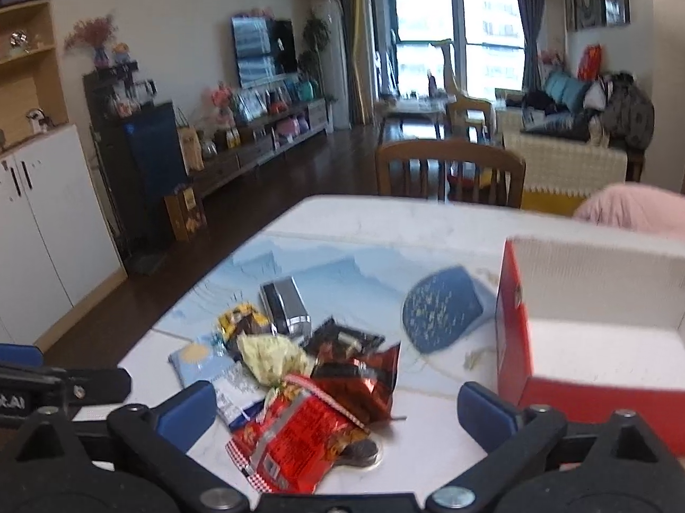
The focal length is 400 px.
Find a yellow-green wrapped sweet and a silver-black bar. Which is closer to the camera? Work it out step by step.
Yellow-green wrapped sweet: pixel (271, 356), depth ≈ 36.9 cm
Silver-black bar: pixel (287, 303), depth ≈ 49.2 cm
Comparison: 36.9 < 49.2
Closer: yellow-green wrapped sweet
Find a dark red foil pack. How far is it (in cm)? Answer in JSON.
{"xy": [358, 377], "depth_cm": 33.8}
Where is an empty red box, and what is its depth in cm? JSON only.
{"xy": [613, 356], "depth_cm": 37.9}
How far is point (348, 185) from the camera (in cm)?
301.2
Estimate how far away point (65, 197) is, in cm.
162.6
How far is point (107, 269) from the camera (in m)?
1.977
